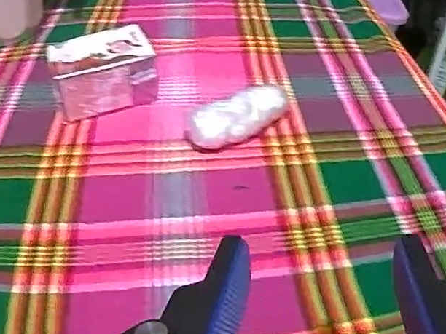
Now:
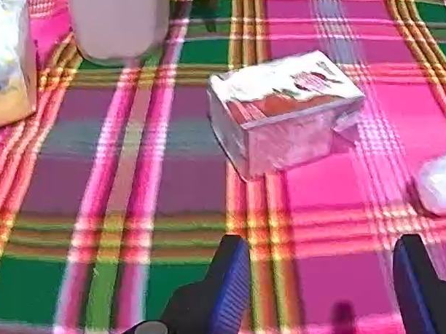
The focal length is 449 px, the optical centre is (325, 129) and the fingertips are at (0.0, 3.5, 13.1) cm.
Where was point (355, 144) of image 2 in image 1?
[157, 97]
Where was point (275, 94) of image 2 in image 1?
[91, 57]
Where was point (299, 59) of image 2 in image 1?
[116, 30]
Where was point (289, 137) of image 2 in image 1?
[94, 88]
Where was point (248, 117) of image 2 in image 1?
[62, 72]
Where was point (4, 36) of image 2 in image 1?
out of view
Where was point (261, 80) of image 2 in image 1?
[83, 47]
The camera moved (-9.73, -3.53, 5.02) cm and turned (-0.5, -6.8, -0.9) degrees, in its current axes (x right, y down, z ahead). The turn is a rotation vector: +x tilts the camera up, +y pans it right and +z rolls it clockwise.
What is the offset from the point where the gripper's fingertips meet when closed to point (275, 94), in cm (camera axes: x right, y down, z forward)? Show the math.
In image 1: (91, 57)
Lens distortion: too large to triangulate
Depth ≈ 23.3 cm
Right of the camera = (x − centre x) × depth ÷ focal length = (275 − 325) × 23.3 ÷ 449 = -2.6 cm
Down from the camera = (y − centre y) × depth ÷ focal length = (94 − 129) × 23.3 ÷ 449 = -1.8 cm
From the fingertips = (right, down, depth) − fingertips = (-2.6, -1.8, 23.3) − (0.0, 3.5, 13.1) = (-2.6, -5.3, 10.2) cm
Between the fingers? no
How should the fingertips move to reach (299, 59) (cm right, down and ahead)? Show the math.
In image 1: (116, 30)
Lens distortion: too large to triangulate
Depth ≈ 25.9 cm
Right of the camera = (x − centre x) × depth ÷ focal length = (299 − 325) × 25.9 ÷ 449 = -1.5 cm
Down from the camera = (y − centre y) × depth ÷ focal length = (59 − 129) × 25.9 ÷ 449 = -4.0 cm
From the fingertips = (right, down, depth) − fingertips = (-1.5, -4.0, 25.9) − (0.0, 3.5, 13.1) = (-1.5, -7.5, 12.8) cm
Between the fingers? no
